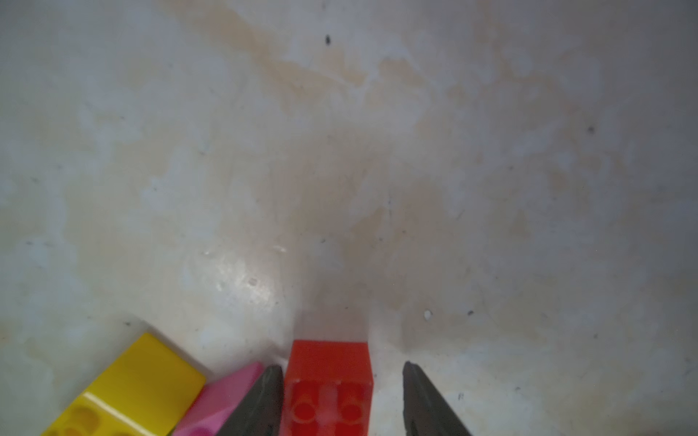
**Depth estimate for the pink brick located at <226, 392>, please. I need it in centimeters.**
9.4 centimeters

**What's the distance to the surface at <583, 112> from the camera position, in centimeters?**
7.9 centimeters

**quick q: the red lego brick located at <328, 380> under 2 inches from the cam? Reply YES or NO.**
NO

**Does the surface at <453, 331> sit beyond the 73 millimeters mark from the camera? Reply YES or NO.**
YES

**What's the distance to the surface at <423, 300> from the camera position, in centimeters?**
9.8 centimeters

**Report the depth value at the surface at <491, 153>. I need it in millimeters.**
83 millimeters

